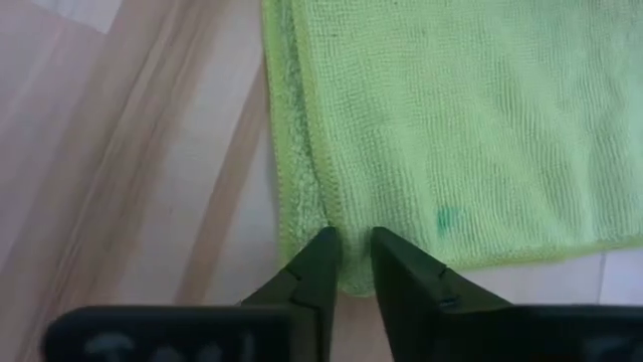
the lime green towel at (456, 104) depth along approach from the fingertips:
3.5 centimeters
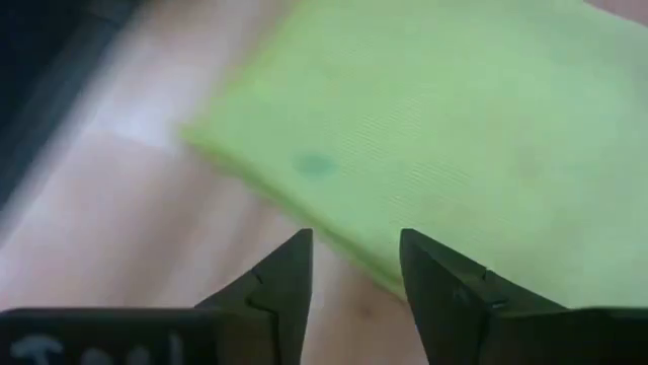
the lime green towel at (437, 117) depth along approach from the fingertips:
4.4 centimeters
